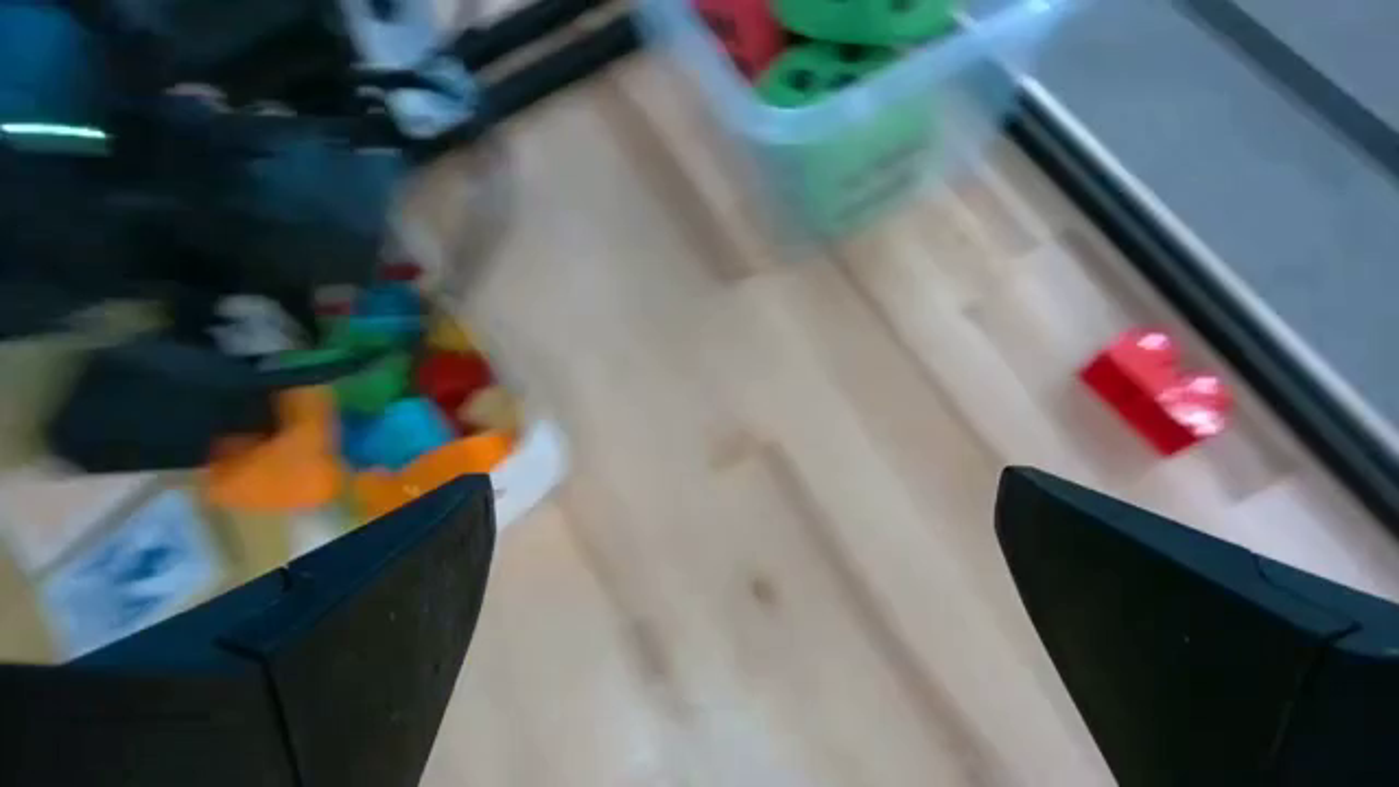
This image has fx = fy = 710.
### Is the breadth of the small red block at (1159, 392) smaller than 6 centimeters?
yes

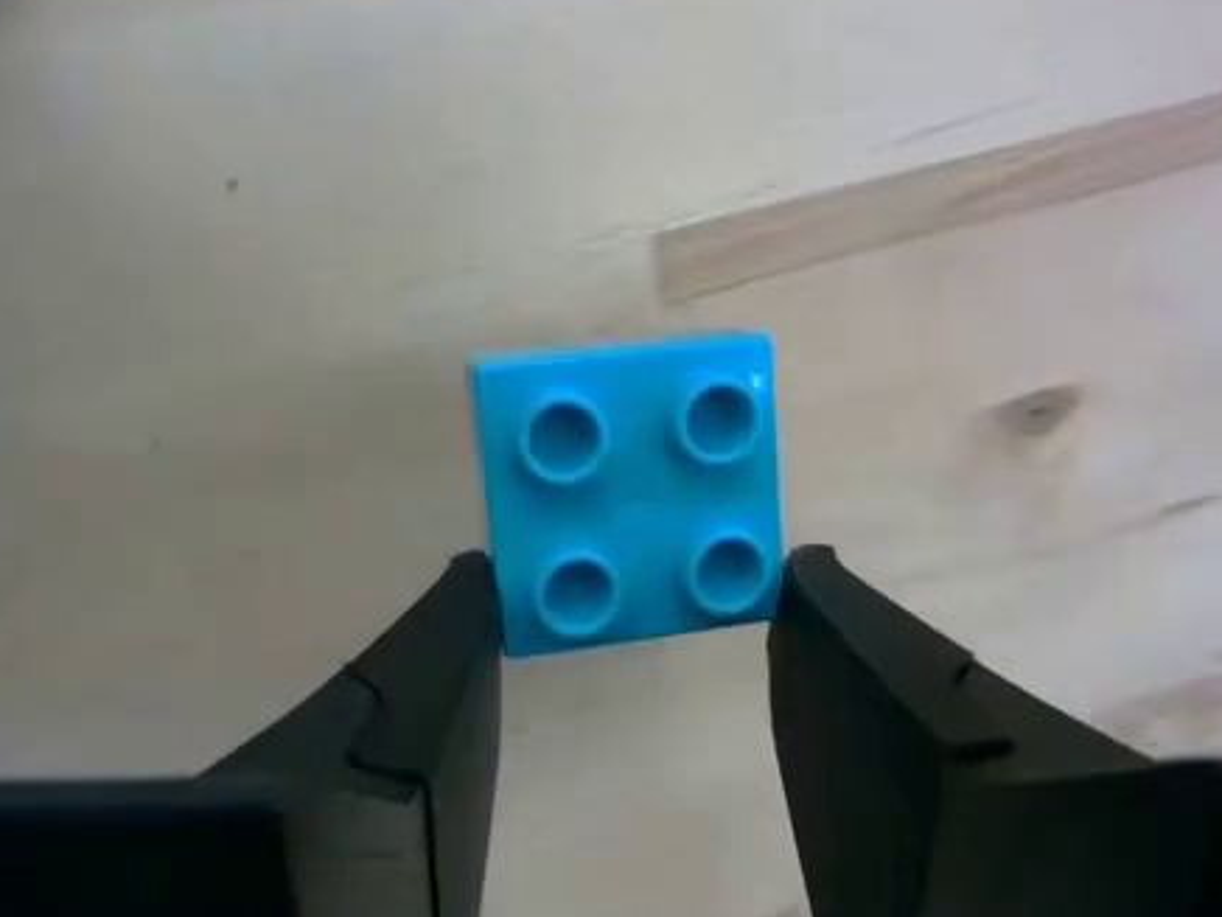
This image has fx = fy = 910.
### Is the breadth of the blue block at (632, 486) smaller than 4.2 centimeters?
yes

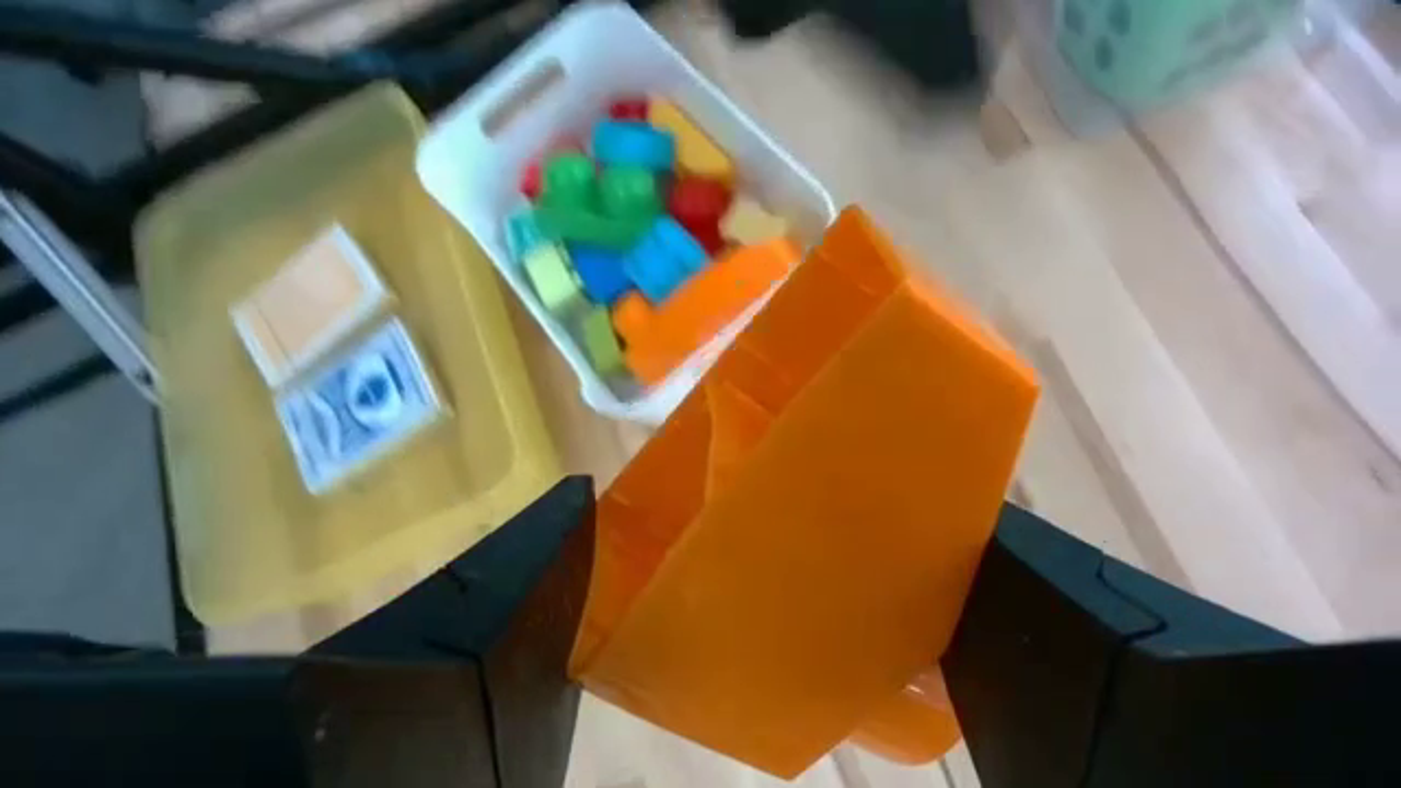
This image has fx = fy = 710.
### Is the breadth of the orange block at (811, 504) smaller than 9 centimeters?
yes

